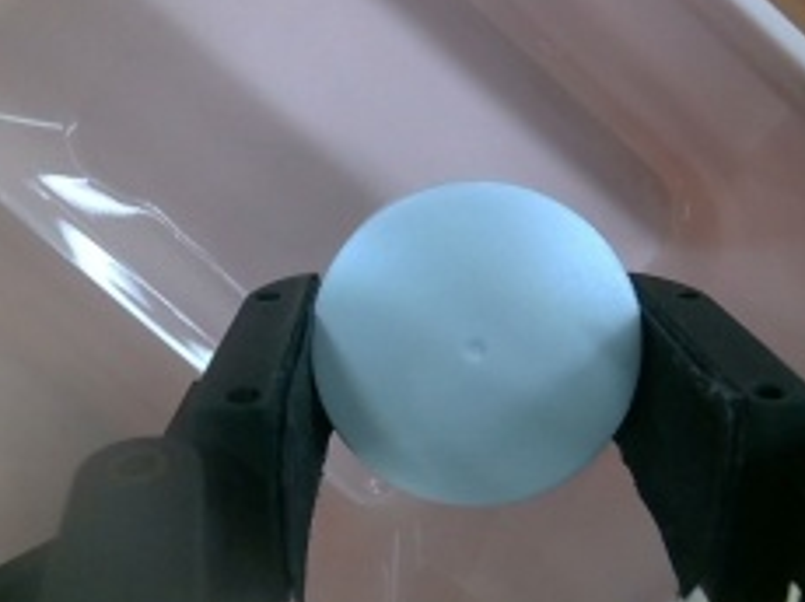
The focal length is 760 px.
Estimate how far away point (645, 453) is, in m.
0.092
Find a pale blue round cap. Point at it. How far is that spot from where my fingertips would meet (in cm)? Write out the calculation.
Where the fingertips would meet: at (461, 334), depth ≈ 11.2 cm
Pale blue round cap: at (477, 309), depth ≈ 9.0 cm
Ahead = object depth − fingertip depth = 9.0 − 11.2 = -2.2 cm
Right of the fingertips ≈ 0.0 cm
Down from the fingertips ≈ -0.4 cm
Total distance = √(ahead² + right² + down²) = √((-2.2)² + 0.0² + (-0.4)²) = 2.2 cm
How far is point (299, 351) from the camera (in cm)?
8.9
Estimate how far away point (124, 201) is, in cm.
24.3
